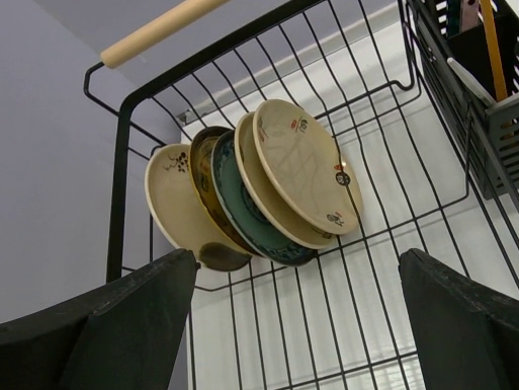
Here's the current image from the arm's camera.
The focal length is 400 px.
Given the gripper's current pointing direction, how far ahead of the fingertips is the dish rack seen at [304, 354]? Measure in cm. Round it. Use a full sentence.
Along the gripper's pointing direction, the dish rack seen at [304, 354] lies ahead of the fingertips by 5 cm.
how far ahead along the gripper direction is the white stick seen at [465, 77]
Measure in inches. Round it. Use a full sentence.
The fingertips would come level with the white stick seen at [465, 77] after a forward move of 5 in.
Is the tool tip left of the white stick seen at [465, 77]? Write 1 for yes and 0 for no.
1
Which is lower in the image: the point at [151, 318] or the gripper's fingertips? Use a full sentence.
In the image, the point at [151, 318] appears lower than the gripper's fingertips.
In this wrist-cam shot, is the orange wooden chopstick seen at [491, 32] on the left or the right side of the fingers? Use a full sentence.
For alignment with the orange wooden chopstick seen at [491, 32], the direction of travel is right.
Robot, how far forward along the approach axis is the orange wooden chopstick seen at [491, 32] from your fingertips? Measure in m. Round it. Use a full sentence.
The approach depth from the fingertips to the orange wooden chopstick seen at [491, 32] is about 0.16 m.
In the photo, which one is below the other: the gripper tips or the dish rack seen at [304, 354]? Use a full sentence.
The dish rack seen at [304, 354] appears below the gripper tips in the photo.
